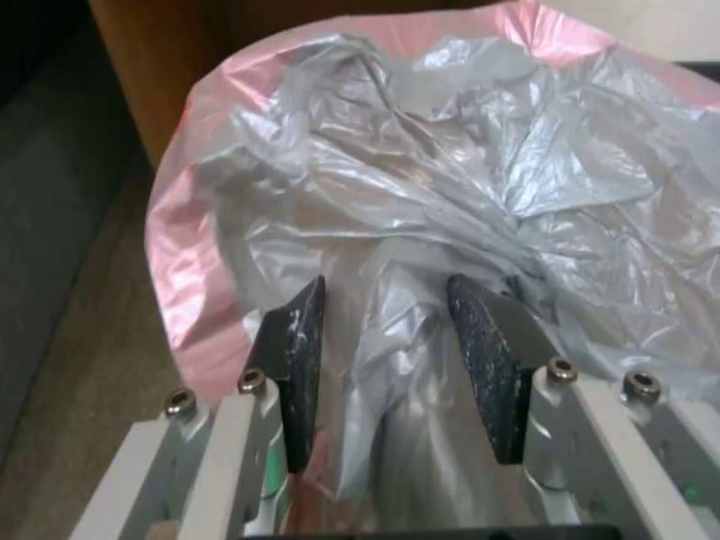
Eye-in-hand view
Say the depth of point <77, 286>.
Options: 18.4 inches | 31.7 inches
18.4 inches
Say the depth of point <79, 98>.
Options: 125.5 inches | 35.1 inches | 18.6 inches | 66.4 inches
18.6 inches
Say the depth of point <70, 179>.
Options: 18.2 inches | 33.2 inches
18.2 inches
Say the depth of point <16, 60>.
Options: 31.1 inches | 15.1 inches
15.1 inches
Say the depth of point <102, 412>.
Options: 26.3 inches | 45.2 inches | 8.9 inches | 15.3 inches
15.3 inches
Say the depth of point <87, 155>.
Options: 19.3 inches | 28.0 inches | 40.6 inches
19.3 inches
